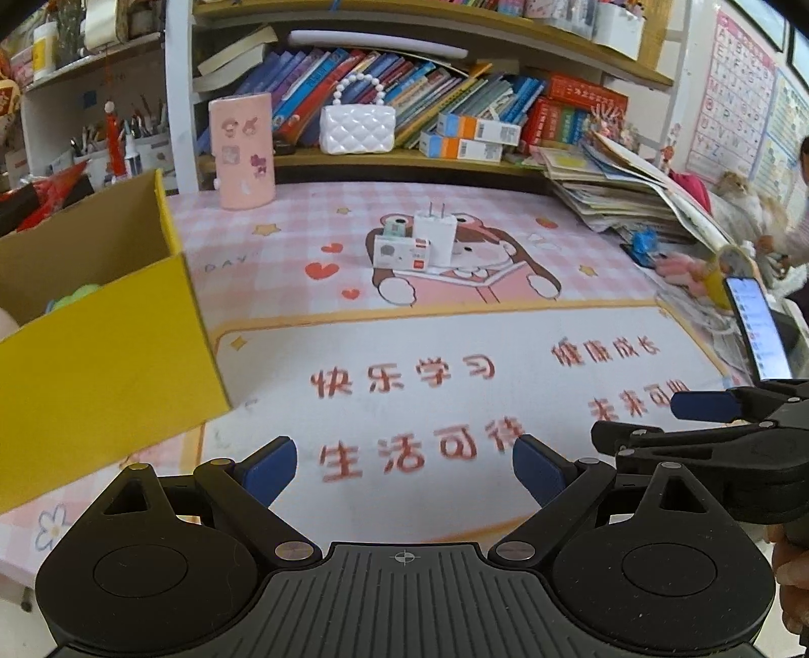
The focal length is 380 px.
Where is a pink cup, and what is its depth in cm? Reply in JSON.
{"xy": [243, 152], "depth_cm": 41.5}
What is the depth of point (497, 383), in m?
0.28
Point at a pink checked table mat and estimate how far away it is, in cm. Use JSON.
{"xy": [455, 324], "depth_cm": 32.1}
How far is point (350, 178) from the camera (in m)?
0.60
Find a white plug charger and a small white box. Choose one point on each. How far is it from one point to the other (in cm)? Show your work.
White plug charger: pixel (436, 238), depth ≈ 37.4 cm
Small white box: pixel (402, 253), depth ≈ 36.7 cm
Difference in the image plane ≈ 3.9 cm
Depth difference = 37.4 - 36.7 = 0.7 cm
Total distance = sqrt(difference in the image plane^2 + depth difference^2) = sqrt(3.9^2 + 0.7^2) = 4.0 cm
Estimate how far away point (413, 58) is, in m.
0.52
